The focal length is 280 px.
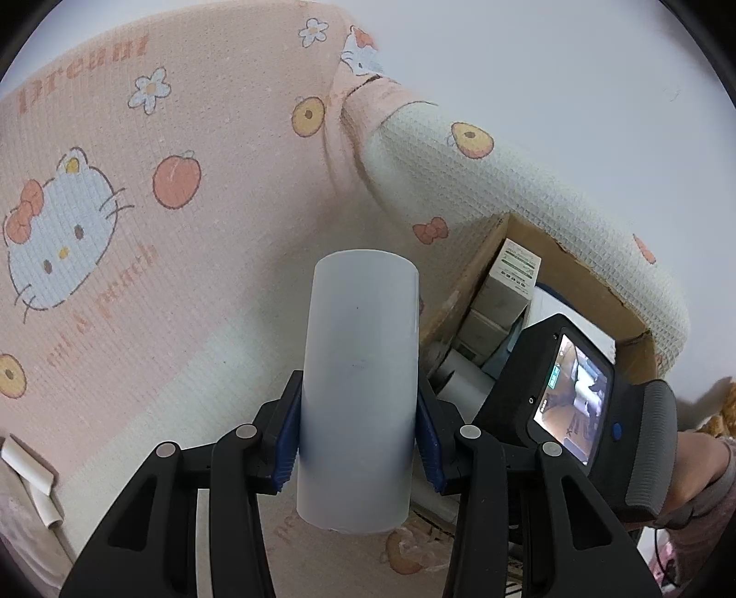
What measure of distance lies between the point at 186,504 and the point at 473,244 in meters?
0.358

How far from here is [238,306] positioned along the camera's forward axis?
0.332 meters

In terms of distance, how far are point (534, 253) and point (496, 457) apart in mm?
278

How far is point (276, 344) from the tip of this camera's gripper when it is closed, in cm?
23.5

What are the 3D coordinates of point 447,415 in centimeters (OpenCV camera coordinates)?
(2.7, 3.6, 8.7)

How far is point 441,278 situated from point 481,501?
1.163 ft

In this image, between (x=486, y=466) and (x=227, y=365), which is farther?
(x=227, y=365)

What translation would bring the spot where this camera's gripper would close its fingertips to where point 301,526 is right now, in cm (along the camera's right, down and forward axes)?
(-7.1, 20.6, 10.5)

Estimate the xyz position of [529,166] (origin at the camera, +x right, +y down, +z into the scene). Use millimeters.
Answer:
(199, -171, 271)

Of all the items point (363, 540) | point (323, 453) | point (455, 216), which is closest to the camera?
point (323, 453)

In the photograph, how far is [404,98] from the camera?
29.6 centimetres

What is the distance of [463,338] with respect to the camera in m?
0.282

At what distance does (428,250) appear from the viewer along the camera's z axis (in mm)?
378

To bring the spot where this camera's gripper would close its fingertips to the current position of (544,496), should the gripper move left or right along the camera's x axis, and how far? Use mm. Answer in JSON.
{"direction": "right", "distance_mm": 46}

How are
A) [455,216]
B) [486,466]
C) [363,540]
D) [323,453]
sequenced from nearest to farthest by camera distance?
1. [486,466]
2. [323,453]
3. [363,540]
4. [455,216]

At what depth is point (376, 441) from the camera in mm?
85

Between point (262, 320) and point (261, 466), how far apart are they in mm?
294

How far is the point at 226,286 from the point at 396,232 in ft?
0.795

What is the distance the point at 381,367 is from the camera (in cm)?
9.2

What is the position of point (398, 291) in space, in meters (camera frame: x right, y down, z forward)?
(0.012, -0.006, 0.102)

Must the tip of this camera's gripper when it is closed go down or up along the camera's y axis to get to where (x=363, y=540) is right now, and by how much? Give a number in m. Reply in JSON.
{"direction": "down", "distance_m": 0.226}

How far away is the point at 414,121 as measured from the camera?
0.292 metres

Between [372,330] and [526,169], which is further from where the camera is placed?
[526,169]

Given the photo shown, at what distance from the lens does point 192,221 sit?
0.266m

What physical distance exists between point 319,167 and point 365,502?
37.4 centimetres

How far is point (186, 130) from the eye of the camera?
0.204 meters
